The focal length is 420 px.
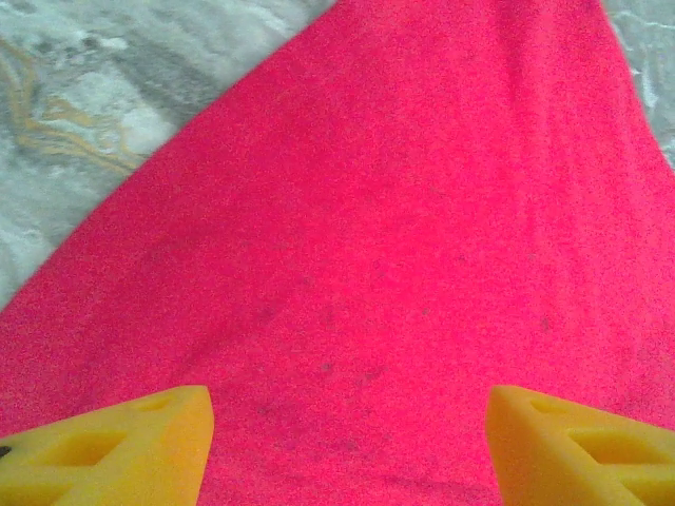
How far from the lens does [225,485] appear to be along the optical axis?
0.501 ft

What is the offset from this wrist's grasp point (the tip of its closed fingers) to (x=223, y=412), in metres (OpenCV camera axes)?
(-0.045, 0.023, 0.058)

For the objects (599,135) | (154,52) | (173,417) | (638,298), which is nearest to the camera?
(173,417)

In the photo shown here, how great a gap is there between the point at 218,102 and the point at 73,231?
6.6 centimetres

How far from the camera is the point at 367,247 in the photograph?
0.582 ft

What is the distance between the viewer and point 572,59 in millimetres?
228

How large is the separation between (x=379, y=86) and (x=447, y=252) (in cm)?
8.2

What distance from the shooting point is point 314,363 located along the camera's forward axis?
6.59 inches

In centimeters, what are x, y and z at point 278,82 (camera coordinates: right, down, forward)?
(-2.5, -6.6, 15.9)

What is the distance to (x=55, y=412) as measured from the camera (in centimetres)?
13.1

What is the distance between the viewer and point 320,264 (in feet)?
0.55

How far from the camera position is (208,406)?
94mm

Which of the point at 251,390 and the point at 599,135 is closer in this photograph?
the point at 251,390

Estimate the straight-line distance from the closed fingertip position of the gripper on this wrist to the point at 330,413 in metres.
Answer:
0.08

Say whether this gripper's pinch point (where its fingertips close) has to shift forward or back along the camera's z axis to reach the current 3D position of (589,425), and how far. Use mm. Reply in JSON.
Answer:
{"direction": "back", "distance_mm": 22}

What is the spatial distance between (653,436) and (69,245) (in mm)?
155

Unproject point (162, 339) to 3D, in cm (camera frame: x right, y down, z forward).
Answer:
(-6.3, 3.0, 14.4)

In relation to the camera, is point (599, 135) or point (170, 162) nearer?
point (170, 162)

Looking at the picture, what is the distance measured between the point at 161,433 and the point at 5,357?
0.09 meters

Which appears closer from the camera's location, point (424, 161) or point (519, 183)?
point (424, 161)

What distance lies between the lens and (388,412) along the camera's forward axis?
183 millimetres

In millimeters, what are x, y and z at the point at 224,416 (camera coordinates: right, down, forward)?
(-44, 60, 151)

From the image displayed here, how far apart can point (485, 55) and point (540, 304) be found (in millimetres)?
135

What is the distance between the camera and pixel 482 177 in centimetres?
20.9

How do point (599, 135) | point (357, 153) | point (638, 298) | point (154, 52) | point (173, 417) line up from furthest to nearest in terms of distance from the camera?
point (638, 298), point (599, 135), point (357, 153), point (154, 52), point (173, 417)

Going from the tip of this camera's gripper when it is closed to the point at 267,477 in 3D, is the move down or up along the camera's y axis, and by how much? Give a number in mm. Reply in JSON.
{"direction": "down", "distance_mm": 52}

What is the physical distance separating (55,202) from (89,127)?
2.6 cm
